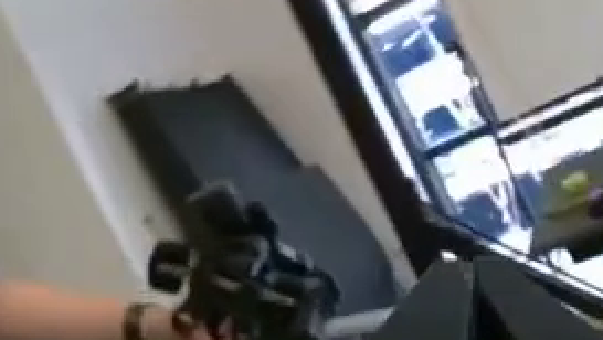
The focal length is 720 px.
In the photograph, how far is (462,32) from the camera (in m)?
3.366

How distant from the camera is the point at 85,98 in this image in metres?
3.069

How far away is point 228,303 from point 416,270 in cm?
23.2

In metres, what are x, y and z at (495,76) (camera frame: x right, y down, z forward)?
(0.936, -0.448, 3.341)

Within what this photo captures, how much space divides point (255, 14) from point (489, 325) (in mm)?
3863

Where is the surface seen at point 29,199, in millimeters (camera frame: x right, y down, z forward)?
(-1052, 118, 2990)

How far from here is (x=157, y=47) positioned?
3606 millimetres

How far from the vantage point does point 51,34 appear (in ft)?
10.043

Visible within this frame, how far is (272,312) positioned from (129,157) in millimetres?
2298

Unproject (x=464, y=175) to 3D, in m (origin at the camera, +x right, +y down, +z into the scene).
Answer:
(0.870, 0.030, 3.709)

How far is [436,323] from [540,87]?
11.144 feet

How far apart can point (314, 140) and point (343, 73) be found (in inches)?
117.58

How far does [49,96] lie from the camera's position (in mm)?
2901

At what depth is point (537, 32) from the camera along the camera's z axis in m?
3.220

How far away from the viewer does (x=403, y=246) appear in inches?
33.72

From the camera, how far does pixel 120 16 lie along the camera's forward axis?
3472 mm

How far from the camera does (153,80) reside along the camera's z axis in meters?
3.482
